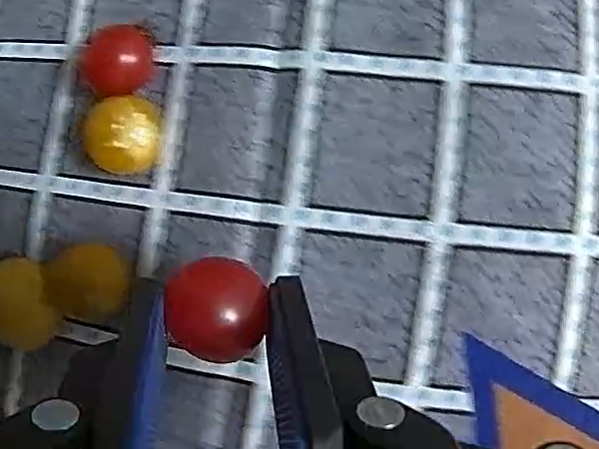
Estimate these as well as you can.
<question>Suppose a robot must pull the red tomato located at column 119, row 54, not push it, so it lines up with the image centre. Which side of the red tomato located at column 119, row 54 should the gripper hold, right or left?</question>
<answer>right</answer>
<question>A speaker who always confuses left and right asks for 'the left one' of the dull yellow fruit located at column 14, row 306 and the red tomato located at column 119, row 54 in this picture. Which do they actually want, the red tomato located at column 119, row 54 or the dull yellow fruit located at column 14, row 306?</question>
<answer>the red tomato</answer>
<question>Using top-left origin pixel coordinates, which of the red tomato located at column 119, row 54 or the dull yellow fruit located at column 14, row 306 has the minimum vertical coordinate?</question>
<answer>the red tomato</answer>
